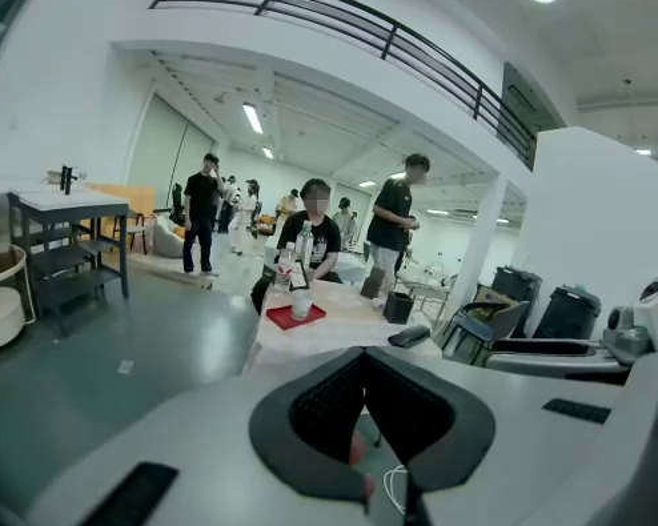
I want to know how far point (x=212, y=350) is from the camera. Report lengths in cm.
roughly 125.1 cm
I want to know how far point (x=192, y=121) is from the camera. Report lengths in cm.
roughly 315.5 cm
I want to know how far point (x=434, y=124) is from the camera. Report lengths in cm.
roughly 175.5 cm
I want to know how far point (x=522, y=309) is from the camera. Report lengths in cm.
roughly 119.3 cm
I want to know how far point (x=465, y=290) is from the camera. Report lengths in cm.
roughly 249.9 cm
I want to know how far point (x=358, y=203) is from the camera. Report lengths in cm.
roughly 577.3 cm
